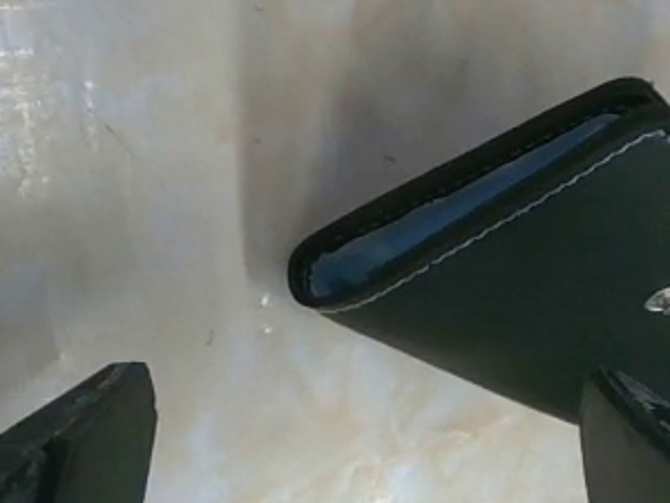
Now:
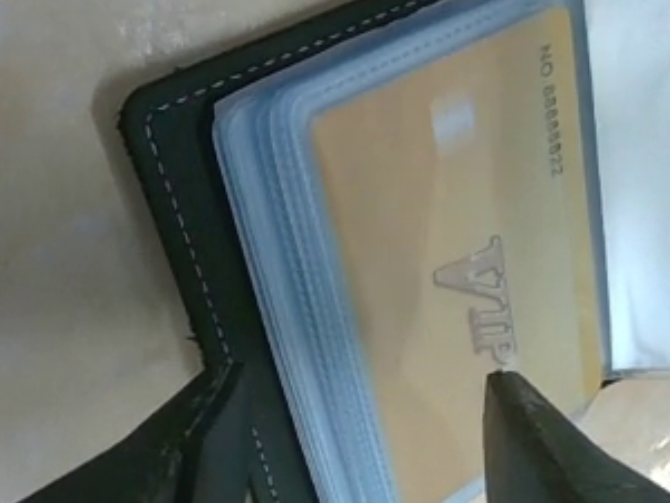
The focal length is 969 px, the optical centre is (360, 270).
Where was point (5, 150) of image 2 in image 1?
out of view
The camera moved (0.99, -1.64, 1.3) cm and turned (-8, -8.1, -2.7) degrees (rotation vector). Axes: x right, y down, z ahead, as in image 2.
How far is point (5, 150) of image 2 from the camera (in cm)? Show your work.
Same point in image 1: out of view, so can't triangulate
Depth ≈ 13.2 cm
